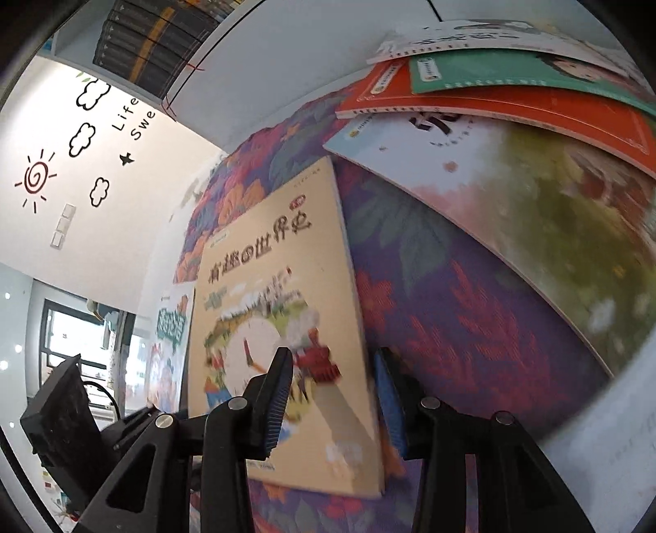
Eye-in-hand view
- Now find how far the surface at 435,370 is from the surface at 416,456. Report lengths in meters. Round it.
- About 0.05m, straight-line.
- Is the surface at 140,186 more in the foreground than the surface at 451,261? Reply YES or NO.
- NO
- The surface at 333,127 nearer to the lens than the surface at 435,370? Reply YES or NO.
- NO
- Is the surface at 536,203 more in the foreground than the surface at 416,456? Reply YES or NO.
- NO
